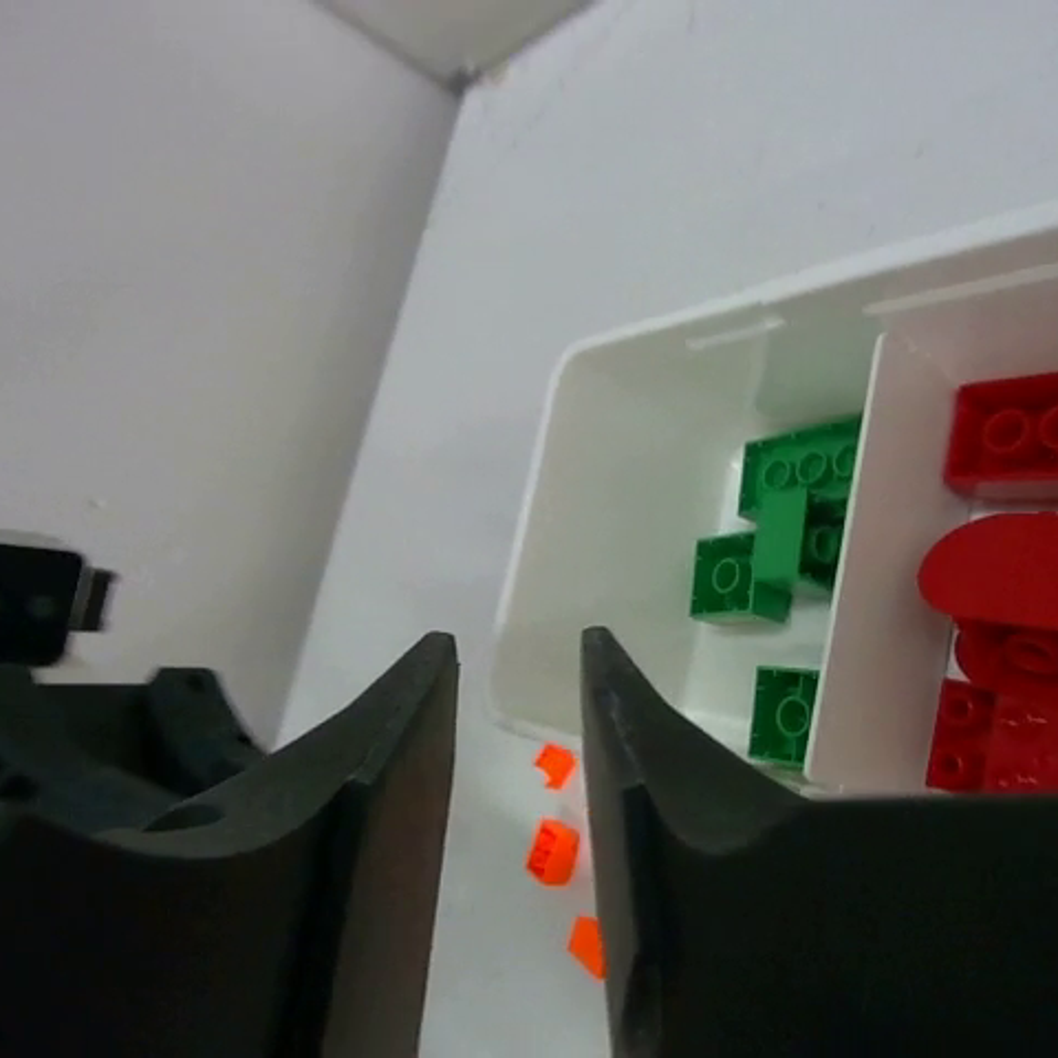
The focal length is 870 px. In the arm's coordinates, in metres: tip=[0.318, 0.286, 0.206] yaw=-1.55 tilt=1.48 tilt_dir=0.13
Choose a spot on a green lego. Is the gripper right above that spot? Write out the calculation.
Green lego: at (728, 596)
Going straight down, the gripper lands at: (1015, 809)
Offset right in the picture ≈ -0.070 m
Offset up in the picture ≈ 0.088 m
Picture right, in the arm's axes = (cos(yaw), sin(yaw)) = (cos(-1.55), sin(-1.55)) = (0.021, -1.000)
Picture up, in the arm's axes = (-sin(yaw), cos(yaw)) = (1.000, 0.021)
Move = offset right × picture right + offset up × picture up = -0.070 × (0.021, -1.000) + 0.088 × (1.000, 0.021) = (0.087, 0.072) m
New position = tip + move = (0.318, 0.286) + (0.087, 0.072) = (0.405, 0.358) m
Length of the move = √(0.087² + 0.072²) = 0.113 m
Lined up (within 0.02 m)? 0.113 ≥ 0.02, so no
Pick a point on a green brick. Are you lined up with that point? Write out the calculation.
Green brick: at (812, 457)
Going straight down, the gripper lands at: (1015, 809)
Offset right in the picture ≈ -0.028 m
Offset up in the picture ≈ 0.131 m
Picture right, in the arm's axes = (cos(yaw), sin(yaw)) = (cos(-1.55), sin(-1.55)) = (0.021, -1.000)
Picture up, in the arm's axes = (-sin(yaw), cos(yaw)) = (1.000, 0.021)
Move = offset right × picture right + offset up × picture up = -0.028 × (0.021, -1.000) + 0.131 × (1.000, 0.021) = (0.130, 0.031) m
New position = tip + move = (0.318, 0.286) + (0.130, 0.031) = (0.448, 0.317) m
Length of the move = √(0.130² + 0.031²) = 0.134 m
Lined up (within 0.02 m)? 0.134 ≥ 0.02, so no
